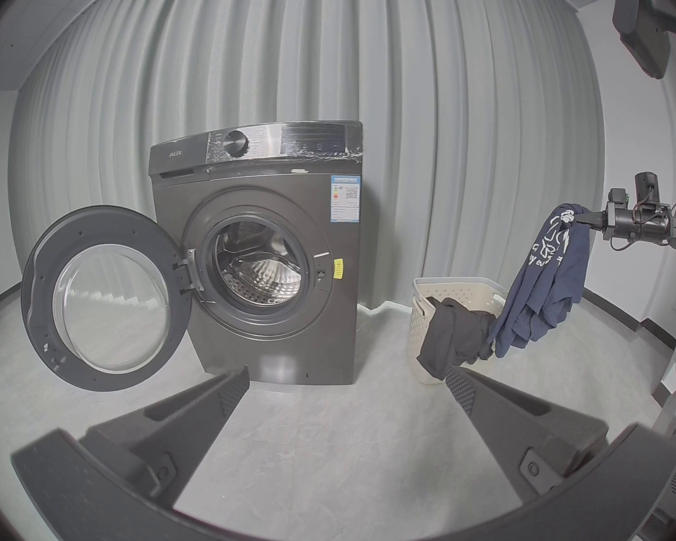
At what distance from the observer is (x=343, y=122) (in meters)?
0.409

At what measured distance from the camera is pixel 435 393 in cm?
67.5

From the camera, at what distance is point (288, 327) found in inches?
24.27

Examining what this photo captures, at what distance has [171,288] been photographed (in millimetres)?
480

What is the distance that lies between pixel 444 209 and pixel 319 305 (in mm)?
876

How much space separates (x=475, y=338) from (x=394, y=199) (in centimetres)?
77.1

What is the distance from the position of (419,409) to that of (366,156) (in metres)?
1.099

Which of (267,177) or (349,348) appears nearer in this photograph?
(267,177)

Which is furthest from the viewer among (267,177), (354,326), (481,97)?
(481,97)

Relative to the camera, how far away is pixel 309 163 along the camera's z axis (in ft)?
1.438

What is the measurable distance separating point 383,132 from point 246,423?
1284 mm

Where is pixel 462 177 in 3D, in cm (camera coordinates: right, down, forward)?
(65.8, -49.0, 94.0)

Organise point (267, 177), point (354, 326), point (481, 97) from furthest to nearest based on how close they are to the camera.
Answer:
point (481, 97) > point (354, 326) > point (267, 177)

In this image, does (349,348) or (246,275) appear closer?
(349,348)

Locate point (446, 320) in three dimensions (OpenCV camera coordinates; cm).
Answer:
(31.0, 14.6, 55.2)

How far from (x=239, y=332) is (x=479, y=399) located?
691 millimetres

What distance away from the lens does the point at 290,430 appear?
0.563 metres

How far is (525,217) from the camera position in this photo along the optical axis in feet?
3.372

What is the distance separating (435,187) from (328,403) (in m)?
1.126

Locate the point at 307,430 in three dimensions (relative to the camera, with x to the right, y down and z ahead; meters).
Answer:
(-0.099, 0.508, 0.564)

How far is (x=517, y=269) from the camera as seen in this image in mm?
1151

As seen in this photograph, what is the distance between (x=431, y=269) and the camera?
1.165 meters
